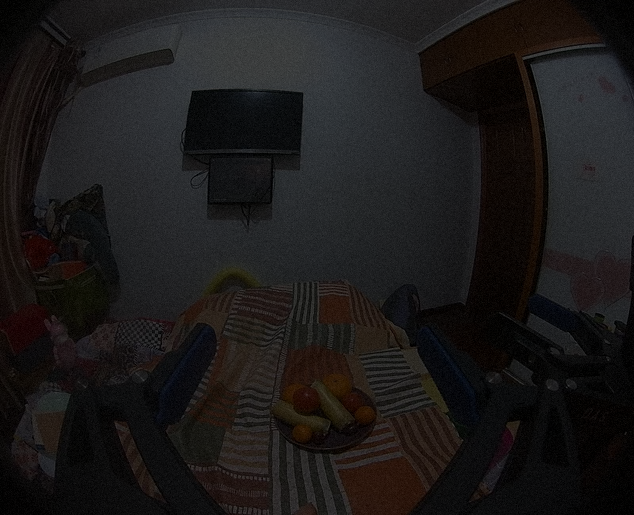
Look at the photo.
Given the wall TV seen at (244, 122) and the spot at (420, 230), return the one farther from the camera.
the spot at (420, 230)
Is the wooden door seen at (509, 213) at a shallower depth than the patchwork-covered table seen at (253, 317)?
no
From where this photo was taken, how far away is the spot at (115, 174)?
1.13m
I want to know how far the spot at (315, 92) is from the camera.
1.40m
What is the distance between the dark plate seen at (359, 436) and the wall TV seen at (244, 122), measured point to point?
1.55m
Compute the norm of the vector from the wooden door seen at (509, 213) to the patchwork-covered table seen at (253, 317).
2.11m
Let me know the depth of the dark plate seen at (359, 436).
0.33m
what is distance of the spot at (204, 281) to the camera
1.48m
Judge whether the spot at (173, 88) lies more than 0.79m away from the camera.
yes
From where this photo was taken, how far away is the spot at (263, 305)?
0.80m
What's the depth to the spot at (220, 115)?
1.22m
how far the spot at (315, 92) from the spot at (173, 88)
0.98m
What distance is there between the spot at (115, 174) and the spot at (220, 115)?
0.82m
